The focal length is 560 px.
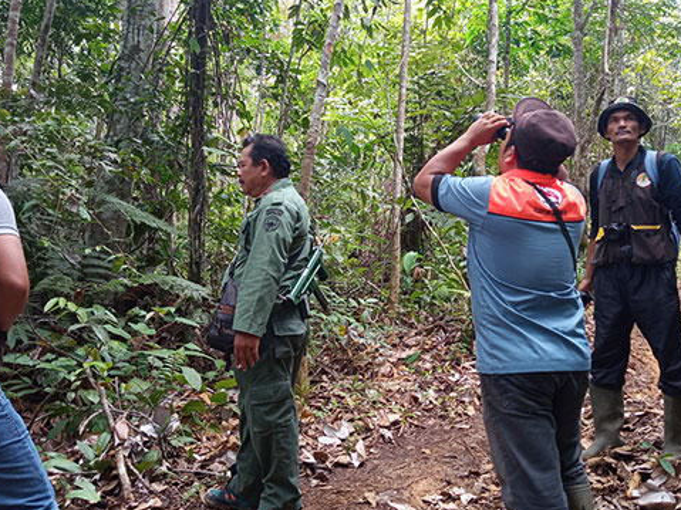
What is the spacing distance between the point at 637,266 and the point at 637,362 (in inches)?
126

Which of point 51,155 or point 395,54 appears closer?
point 51,155

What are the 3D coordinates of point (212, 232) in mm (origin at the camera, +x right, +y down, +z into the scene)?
(-1468, -264, 6483)

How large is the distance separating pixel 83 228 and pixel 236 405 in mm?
2604

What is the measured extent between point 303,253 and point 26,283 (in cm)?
153

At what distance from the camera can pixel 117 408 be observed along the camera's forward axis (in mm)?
4099

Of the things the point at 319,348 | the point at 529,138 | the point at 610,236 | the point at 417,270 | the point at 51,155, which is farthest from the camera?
the point at 417,270

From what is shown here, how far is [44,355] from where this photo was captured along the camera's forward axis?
4439 mm

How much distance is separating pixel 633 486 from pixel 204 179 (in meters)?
4.46

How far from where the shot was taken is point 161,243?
239 inches

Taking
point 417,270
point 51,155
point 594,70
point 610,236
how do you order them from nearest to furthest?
point 610,236 < point 51,155 < point 417,270 < point 594,70

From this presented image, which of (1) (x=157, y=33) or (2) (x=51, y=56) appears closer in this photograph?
(1) (x=157, y=33)

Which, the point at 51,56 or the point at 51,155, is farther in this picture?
the point at 51,56

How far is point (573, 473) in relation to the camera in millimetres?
2357

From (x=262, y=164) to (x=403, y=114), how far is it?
4.02 m

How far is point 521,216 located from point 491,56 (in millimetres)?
4492

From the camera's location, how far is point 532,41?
11354mm

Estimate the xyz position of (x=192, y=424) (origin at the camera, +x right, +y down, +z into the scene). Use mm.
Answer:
(-1142, 1309, 4395)

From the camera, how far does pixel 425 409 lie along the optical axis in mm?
4984

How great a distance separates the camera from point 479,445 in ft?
13.9

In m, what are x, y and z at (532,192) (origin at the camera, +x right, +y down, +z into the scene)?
(0.78, -0.25, 2.23)

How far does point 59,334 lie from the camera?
4.38m

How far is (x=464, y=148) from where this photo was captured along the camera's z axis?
7.91 feet
